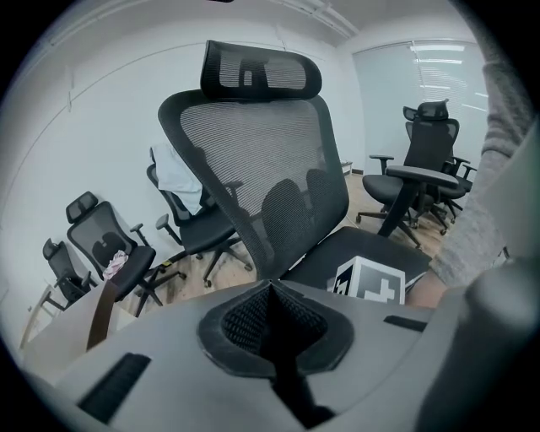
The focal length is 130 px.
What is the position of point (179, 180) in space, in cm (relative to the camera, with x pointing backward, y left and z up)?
(-83.9, 69.4, 29.3)

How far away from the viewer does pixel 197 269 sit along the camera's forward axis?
43.12 inches

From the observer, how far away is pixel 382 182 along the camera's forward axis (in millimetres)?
804

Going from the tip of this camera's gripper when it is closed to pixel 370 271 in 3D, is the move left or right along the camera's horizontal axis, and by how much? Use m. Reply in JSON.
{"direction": "right", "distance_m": 0.091}

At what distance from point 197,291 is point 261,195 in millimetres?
1056

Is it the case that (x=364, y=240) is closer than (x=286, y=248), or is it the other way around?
(x=286, y=248)

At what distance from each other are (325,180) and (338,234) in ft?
0.845

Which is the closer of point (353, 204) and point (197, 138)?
point (197, 138)

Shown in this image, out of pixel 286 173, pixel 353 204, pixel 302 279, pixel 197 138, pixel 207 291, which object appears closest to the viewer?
pixel 197 138

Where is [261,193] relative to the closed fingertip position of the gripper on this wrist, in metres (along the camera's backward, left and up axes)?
(-0.169, 0.027, 0.110)

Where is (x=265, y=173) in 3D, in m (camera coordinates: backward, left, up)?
(-0.280, 0.010, 0.104)

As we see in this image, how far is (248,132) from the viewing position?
254 mm

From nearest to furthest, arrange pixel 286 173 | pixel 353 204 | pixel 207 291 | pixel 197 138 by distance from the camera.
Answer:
pixel 197 138
pixel 286 173
pixel 207 291
pixel 353 204

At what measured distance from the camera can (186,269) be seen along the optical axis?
1.114 m

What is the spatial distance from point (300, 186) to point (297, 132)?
0.160 m

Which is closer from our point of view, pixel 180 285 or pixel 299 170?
pixel 299 170

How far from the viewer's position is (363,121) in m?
1.715

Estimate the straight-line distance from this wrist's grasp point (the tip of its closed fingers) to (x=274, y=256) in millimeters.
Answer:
202

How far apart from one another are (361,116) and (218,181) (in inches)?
114.75

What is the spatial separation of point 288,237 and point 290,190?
0.401 ft

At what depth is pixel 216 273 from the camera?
101.6cm

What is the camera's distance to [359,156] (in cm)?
200.9

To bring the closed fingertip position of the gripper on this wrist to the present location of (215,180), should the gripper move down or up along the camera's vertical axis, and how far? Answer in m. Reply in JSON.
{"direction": "up", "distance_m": 0.126}

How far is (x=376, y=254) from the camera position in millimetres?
362

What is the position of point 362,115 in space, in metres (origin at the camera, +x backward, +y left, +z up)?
(-1.657, -1.703, 1.922)

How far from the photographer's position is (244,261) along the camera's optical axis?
39.73 inches

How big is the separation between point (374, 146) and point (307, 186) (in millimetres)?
2553
